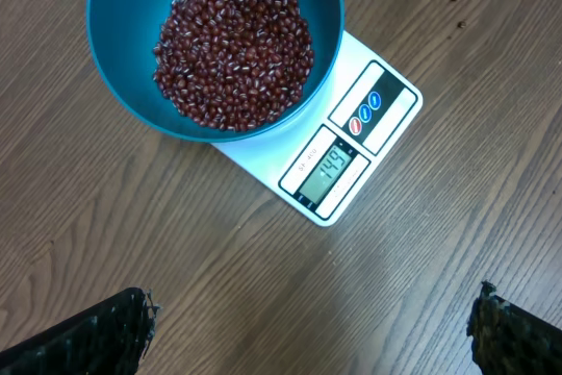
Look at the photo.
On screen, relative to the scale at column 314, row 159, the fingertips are lower.
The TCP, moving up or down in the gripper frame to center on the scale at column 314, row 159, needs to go 37 mm down.
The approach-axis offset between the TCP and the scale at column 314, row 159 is 209 mm.
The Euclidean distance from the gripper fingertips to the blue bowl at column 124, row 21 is 257 mm.
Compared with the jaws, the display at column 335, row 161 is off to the right.
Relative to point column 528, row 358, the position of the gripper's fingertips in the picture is higher.
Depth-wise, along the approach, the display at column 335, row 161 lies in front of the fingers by 210 mm.
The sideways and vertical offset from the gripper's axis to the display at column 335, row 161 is 18 mm to the right and 39 mm down.
